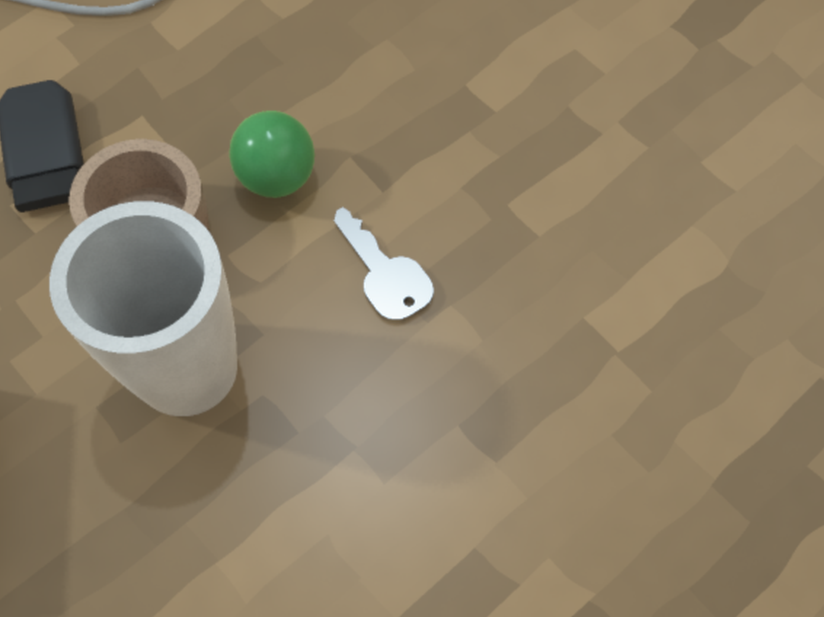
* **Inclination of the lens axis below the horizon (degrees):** 64
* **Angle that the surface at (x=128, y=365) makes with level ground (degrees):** 87
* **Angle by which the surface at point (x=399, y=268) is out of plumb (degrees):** 90
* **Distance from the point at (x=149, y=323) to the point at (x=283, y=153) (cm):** 7
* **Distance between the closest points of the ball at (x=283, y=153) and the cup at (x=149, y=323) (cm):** 4
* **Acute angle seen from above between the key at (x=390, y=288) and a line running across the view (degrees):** 56
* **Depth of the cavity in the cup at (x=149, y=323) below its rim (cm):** 6
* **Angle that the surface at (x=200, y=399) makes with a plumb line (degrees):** 7
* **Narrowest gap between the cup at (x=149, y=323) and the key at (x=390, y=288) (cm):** 5
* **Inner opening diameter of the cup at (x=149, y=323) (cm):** 4
